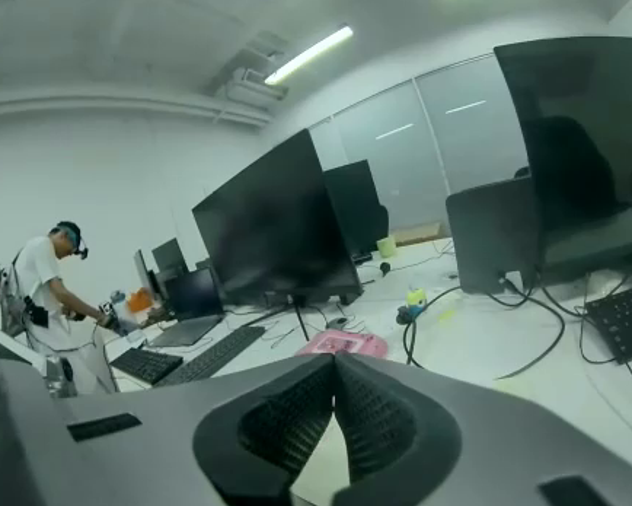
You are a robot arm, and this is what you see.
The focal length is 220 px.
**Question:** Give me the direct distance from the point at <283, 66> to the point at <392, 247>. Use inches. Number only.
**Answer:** 109.5

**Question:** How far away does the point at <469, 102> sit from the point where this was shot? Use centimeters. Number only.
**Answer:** 207.4

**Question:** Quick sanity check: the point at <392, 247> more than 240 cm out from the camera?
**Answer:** no

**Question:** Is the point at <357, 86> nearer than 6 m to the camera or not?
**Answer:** yes

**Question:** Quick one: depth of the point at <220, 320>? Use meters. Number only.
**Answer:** 0.905

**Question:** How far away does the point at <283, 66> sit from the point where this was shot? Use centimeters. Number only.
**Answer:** 230.2

